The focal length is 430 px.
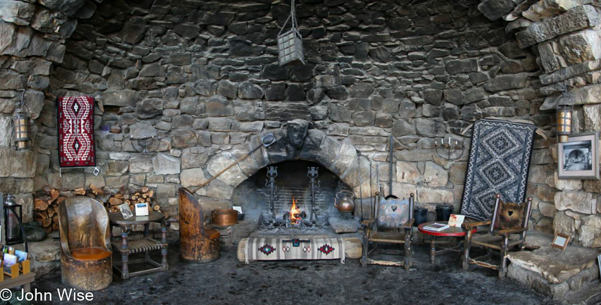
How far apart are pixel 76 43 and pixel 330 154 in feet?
10.6

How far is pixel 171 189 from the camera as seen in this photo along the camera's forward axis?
17.9 ft

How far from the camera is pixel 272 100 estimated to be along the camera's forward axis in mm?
5402

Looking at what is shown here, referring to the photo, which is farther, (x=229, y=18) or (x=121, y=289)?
(x=229, y=18)

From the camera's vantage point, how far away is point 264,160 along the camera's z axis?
17.7 ft

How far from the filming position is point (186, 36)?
17.4ft

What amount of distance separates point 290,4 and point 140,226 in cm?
329

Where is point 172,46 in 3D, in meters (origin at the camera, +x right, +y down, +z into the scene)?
(-1.59, -1.32, 5.34)

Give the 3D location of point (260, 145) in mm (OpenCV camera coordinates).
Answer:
(-502, -83, 5359)

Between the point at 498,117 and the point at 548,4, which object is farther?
the point at 498,117

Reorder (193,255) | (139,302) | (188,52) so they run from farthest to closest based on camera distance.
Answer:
(188,52), (193,255), (139,302)

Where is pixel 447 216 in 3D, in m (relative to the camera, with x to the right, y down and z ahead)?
(1.75, 0.75, 5.09)

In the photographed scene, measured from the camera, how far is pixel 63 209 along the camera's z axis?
13.0ft

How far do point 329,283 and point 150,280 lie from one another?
1687 millimetres

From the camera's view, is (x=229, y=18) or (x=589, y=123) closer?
(x=589, y=123)

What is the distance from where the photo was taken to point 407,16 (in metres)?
5.23

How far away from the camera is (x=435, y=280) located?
403cm

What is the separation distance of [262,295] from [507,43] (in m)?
3.75

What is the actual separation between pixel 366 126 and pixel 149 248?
2953mm

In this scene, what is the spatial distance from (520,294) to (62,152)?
16.0 feet

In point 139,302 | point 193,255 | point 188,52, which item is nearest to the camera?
point 139,302

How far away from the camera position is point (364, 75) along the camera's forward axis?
5.45 metres

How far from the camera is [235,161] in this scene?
541cm
